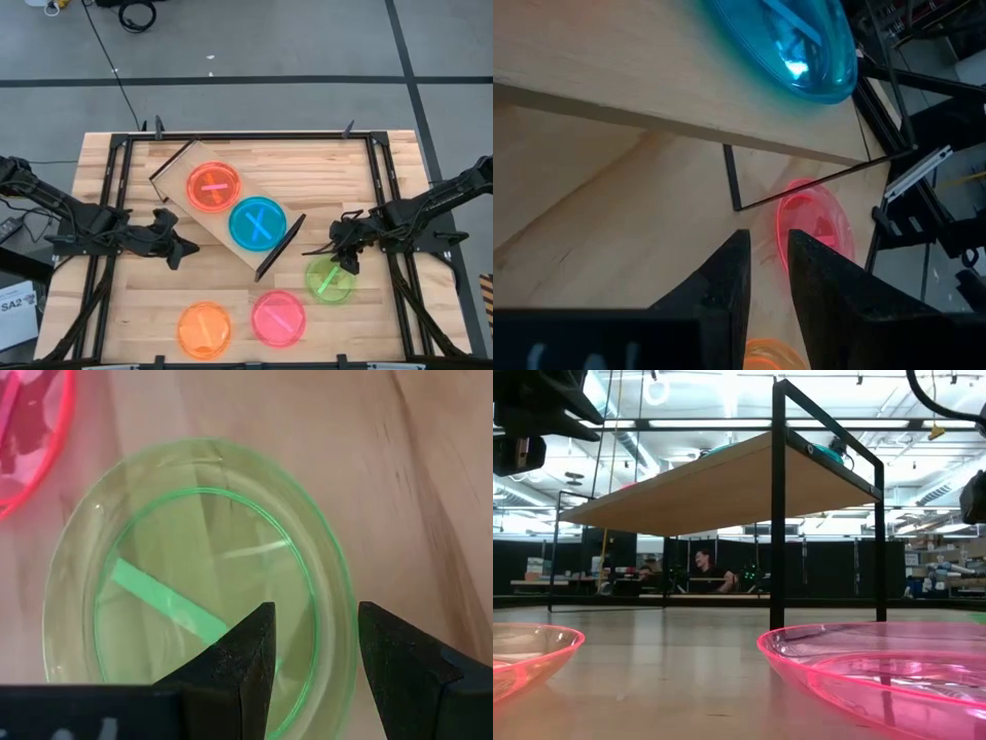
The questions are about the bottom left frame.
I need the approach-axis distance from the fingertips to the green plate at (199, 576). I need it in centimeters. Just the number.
4.2
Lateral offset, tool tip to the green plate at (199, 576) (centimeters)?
left: 5.1
